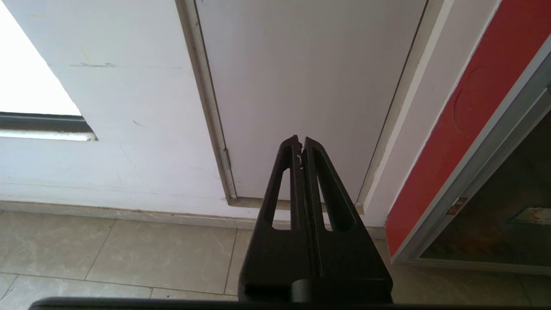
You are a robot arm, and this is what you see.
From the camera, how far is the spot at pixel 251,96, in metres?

It's about 0.782 metres away.

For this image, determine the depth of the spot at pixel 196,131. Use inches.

33.9 inches.

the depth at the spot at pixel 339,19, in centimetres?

Its depth is about 61.0 centimetres.

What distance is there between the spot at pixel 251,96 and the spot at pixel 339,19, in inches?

That's roughly 11.8 inches.

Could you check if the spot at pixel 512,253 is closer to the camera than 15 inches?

no

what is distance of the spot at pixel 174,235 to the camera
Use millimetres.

The spot at pixel 174,235 sits about 1244 millimetres away.

